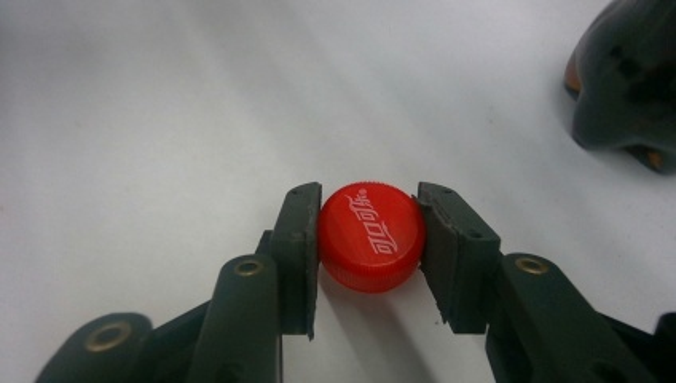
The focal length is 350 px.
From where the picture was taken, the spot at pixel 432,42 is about 145 mm away.
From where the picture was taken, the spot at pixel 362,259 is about 79 mm away.
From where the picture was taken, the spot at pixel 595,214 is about 112 mm away.
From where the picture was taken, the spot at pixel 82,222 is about 124 mm away.
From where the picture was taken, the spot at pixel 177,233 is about 120 mm away.
